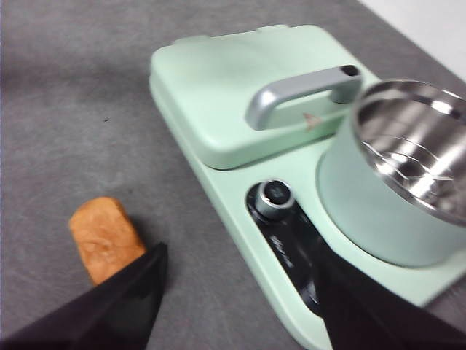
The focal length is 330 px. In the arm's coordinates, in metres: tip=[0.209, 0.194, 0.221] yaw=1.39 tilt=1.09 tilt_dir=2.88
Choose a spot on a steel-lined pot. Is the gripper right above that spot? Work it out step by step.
Steel-lined pot: pixel (389, 189)
Where the gripper would land: below the picture
Offset right in the picture ~ 0.124 m
Offset up in the picture ~ 0.095 m
Picture right, in the arm's axes = (cos(yaw), sin(yaw)) = (cos(1.39), sin(1.39)) = (0.180, 0.984)
Picture up, in the arm's axes = (-sin(yaw), cos(yaw)) = (-0.984, 0.180)
Move = offset right * picture right + offset up * picture up = 0.124 * (0.180, 0.984) + 0.095 * (-0.984, 0.180) = (-0.071, 0.139) m
New position = tip + move = (0.209, 0.194) + (-0.071, 0.139) = (0.138, 0.333) m
Distance to move = sqrt((-0.071)**2 + 0.139**2) = 0.156 m
Lined up (within 0.02 m)? 0.156 >= 0.02, so no
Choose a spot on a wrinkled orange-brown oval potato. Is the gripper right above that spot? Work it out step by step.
Wrinkled orange-brown oval potato: pixel (109, 243)
Where the gripper would land: below the picture
Offset right in the picture ~ -0.084 m
Offset up in the picture ~ 0.075 m
Picture right, in the arm's axes = (cos(yaw), sin(yaw)) = (cos(1.39), sin(1.39)) = (0.180, 0.984)
Picture up, in the arm's axes = (-sin(yaw), cos(yaw)) = (-0.984, 0.180)
Move = offset right * picture right + offset up * picture up = -0.084 * (0.180, 0.984) + 0.075 * (-0.984, 0.180) = (-0.089, -0.069) m
New position = tip + move = (0.209, 0.194) + (-0.089, -0.069) = (0.120, 0.125) m
Distance to move = sqrt((-0.089)**2 + (-0.069)**2) = 0.113 m
Lined up (within 0.02 m)? 0.113 >= 0.02, so no
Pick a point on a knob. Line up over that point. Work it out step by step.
Knob: pixel (274, 197)
Where the gripper would land: below the picture
Offset right in the picture ~ 0.051 m
Offset up in the picture ~ 0.117 m
Picture right, in the arm's axes = (cos(yaw), sin(yaw)) = (cos(1.39), sin(1.39)) = (0.180, 0.984)
Picture up, in the arm's axes = (-sin(yaw), cos(yaw)) = (-0.984, 0.180)
Move = offset right * picture right + offset up * picture up = 0.051 * (0.180, 0.984) + 0.117 * (-0.984, 0.180) = (-0.106, 0.071) m
New position = tip + move = (0.209, 0.194) + (-0.106, 0.071) = (0.103, 0.265) m
Distance to move = sqrt((-0.106)**2 + 0.071**2) = 0.128 m
Lined up before moving (within 0.02 m)? 0.128 >= 0.02, so no
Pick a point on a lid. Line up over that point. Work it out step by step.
Lid: pixel (206, 78)
Where the gripper would land: below the picture
Offset right in the picture ~ -0.021 m
Offset up in the picture ~ 0.247 m
Picture right, in the arm's axes = (cos(yaw), sin(yaw)) = (cos(1.39), sin(1.39)) = (0.180, 0.984)
Picture up, in the arm's axes = (-sin(yaw), cos(yaw)) = (-0.984, 0.180)
Move = offset right * picture right + offset up * picture up = -0.021 * (0.180, 0.984) + 0.247 * (-0.984, 0.180) = (-0.247, 0.024) m
New position = tip + move = (0.209, 0.194) + (-0.247, 0.024) = (-0.038, 0.218) m
Distance to move = sqrt((-0.247)**2 + 0.024**2) = 0.248 m
Lined up before moving (within 0.02 m)? 0.248 >= 0.02, so no
